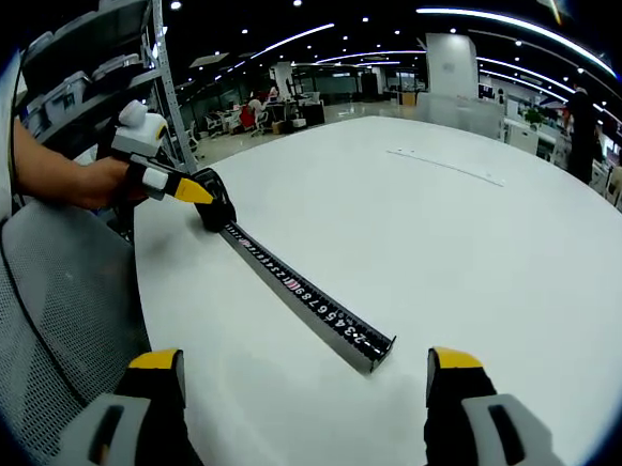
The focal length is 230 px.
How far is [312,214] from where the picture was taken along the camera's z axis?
312 millimetres

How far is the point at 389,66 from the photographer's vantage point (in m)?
4.966

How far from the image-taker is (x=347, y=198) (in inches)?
13.30

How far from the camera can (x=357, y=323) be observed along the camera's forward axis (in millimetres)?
152

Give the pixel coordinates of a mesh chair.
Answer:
[35, 292]

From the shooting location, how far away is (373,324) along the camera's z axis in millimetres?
166

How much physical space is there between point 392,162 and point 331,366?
41.8 cm

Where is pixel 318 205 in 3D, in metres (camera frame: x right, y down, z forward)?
(0.011, -0.040, 0.329)

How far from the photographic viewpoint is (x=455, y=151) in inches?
19.72

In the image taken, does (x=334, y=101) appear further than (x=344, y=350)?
Yes

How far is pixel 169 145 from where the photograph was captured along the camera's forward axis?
1276mm

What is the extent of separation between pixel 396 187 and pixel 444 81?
19.060 ft

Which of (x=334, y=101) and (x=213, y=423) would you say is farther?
(x=334, y=101)

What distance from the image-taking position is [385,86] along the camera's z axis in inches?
209.81

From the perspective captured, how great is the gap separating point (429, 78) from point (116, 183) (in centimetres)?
611.6

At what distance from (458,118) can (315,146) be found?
2.590ft

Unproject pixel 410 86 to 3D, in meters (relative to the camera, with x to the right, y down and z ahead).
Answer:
(2.779, -4.157, 4.914)
